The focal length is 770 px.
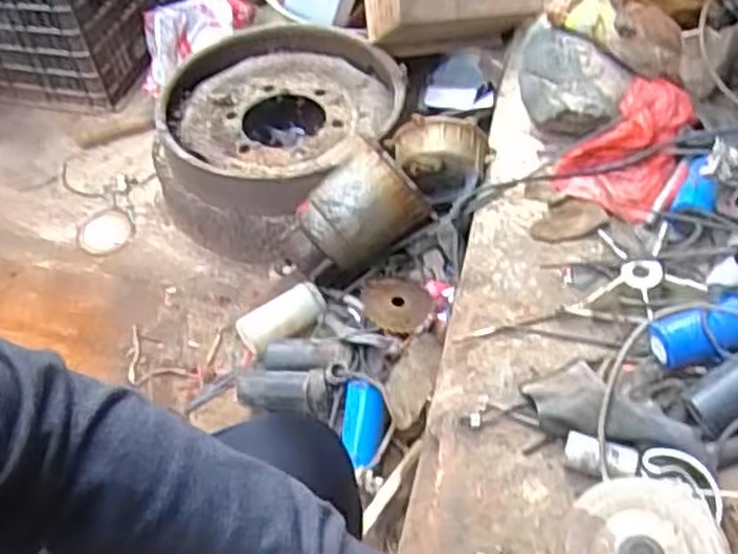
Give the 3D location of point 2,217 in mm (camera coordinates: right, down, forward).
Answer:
(-664, -108, 1392)

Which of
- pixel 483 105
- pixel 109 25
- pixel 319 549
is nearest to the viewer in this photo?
pixel 319 549

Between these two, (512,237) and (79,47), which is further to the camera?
(79,47)

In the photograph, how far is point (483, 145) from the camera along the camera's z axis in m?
1.14

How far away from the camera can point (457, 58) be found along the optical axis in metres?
1.45

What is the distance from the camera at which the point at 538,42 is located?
1130mm

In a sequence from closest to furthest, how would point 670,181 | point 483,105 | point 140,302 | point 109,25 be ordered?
point 670,181 < point 140,302 < point 483,105 < point 109,25

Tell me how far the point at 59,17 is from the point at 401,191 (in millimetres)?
807

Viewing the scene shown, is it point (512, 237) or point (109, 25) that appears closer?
point (512, 237)

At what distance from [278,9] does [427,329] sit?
0.84 metres

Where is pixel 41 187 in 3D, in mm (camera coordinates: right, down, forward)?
(-607, -165, 1423)

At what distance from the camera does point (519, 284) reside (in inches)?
37.83

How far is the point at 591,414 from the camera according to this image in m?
0.77

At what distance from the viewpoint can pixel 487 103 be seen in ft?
4.46

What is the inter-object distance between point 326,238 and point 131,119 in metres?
0.67

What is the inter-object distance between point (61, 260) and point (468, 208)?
69.0 cm

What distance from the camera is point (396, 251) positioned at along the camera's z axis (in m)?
1.16

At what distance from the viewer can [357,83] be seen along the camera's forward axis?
4.515ft

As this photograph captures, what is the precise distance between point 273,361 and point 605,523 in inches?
20.07

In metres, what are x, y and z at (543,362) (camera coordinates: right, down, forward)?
(0.200, 0.098, 0.885)

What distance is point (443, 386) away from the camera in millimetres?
889

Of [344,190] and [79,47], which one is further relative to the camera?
[79,47]

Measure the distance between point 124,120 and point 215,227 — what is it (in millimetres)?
428
